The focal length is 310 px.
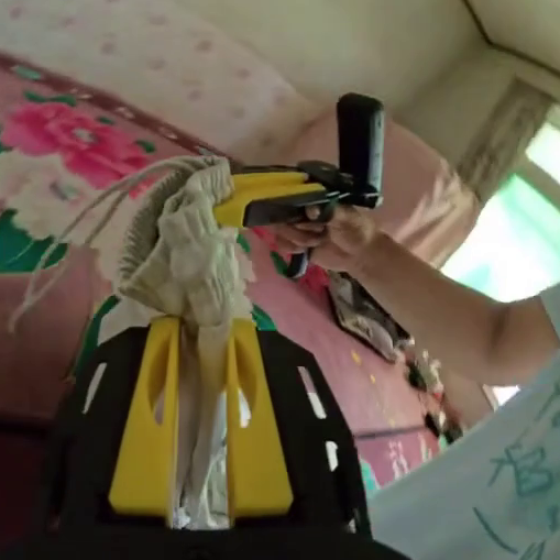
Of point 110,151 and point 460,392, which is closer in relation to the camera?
point 110,151

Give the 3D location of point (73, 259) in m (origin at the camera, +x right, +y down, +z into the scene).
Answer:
(-0.338, -0.045, 0.440)

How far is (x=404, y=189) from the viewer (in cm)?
138.5

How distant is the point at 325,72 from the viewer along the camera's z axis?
1.626m

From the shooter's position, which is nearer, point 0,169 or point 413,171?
point 0,169

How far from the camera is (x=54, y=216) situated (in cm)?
48.0

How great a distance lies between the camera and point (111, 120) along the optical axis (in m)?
1.086

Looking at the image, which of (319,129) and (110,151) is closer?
(110,151)

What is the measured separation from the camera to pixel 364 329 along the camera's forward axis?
1.189 m

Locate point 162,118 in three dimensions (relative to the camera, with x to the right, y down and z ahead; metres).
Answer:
(-0.618, -0.948, 1.582)

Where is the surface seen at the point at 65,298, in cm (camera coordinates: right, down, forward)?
(-30.5, 2.0, 37.5)

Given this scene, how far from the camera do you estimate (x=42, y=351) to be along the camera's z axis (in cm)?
30.0

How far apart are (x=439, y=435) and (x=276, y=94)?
1904 millimetres

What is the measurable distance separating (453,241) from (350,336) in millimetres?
807

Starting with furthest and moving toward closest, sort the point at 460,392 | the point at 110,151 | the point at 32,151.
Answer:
the point at 460,392, the point at 110,151, the point at 32,151

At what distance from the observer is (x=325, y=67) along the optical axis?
1.606 m

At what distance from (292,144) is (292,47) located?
599mm

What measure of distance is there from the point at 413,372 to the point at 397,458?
25.22 inches

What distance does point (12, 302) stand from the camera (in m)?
0.311

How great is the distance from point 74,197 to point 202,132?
1.391 meters

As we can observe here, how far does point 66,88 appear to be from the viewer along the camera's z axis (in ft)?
3.460

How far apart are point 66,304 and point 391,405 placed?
3.115ft

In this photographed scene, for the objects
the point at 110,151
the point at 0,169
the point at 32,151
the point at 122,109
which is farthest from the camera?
the point at 122,109
